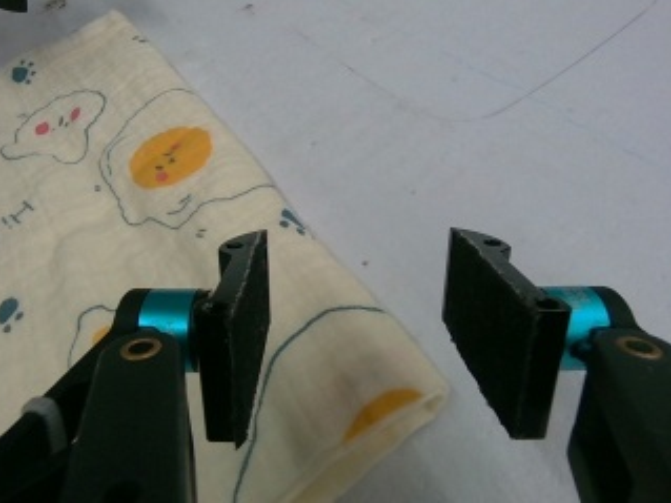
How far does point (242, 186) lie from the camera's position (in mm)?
173

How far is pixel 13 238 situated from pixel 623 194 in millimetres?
239

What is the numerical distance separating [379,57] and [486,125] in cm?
6.8

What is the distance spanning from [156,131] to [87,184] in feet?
0.130

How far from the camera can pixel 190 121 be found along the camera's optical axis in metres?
0.198

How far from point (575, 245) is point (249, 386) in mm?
120

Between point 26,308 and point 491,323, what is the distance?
168 millimetres

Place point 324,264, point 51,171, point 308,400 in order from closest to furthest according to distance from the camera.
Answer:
point 308,400
point 324,264
point 51,171

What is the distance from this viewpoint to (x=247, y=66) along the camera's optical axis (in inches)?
9.18

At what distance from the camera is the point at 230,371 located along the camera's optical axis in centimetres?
7.1

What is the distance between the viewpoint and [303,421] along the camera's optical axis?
12.4 centimetres

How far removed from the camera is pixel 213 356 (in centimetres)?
7.1

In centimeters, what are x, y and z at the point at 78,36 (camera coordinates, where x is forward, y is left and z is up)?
(26.8, 15.7, 13.1)

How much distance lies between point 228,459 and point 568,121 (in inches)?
6.79

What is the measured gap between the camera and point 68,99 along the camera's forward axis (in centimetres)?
24.0

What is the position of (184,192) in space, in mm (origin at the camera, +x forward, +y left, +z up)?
(178, 60, 23)

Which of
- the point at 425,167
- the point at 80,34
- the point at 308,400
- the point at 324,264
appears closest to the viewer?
the point at 308,400

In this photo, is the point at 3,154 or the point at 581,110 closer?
the point at 581,110

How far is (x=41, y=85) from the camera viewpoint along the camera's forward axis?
0.254 metres

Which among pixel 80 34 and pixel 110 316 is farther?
pixel 80 34

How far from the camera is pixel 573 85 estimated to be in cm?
19.3

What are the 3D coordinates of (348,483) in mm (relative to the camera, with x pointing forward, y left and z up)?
(121, -3, -61)
